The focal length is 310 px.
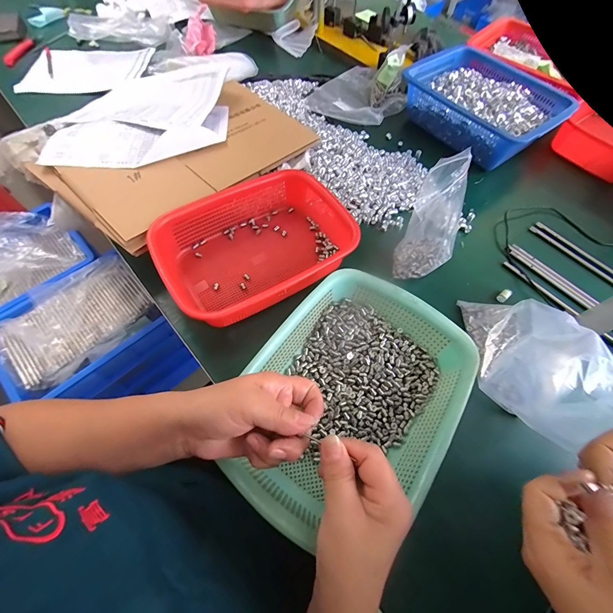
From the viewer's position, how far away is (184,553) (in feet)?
0.766

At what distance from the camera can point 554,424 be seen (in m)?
0.375

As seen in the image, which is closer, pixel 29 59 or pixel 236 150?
pixel 236 150

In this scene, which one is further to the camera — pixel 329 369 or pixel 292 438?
pixel 329 369

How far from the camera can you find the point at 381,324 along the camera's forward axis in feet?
1.439

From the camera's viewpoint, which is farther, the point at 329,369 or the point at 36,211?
the point at 36,211

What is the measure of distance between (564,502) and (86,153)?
75.1 cm

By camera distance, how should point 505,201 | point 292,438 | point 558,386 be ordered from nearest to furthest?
point 292,438 → point 558,386 → point 505,201

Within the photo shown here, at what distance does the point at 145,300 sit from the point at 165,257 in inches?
17.44

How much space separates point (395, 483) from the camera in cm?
22.8

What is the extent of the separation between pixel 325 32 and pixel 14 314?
3.818 feet

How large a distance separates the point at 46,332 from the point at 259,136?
71.9cm

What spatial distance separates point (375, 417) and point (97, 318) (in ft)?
2.546

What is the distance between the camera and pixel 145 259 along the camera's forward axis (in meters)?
0.474

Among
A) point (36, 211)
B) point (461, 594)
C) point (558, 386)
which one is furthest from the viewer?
point (36, 211)

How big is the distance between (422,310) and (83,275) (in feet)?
2.931

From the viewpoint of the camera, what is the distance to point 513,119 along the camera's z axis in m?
0.632

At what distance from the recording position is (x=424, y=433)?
36.1 centimetres

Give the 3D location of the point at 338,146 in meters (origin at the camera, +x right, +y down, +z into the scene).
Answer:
(0.068, -0.341, 0.655)

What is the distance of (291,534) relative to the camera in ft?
0.891

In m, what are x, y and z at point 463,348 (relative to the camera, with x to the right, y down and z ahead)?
(0.199, 0.053, 0.389)

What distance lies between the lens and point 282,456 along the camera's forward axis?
248mm

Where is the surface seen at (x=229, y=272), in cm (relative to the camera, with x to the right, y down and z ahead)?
(-12.6, -5.6, 50.1)
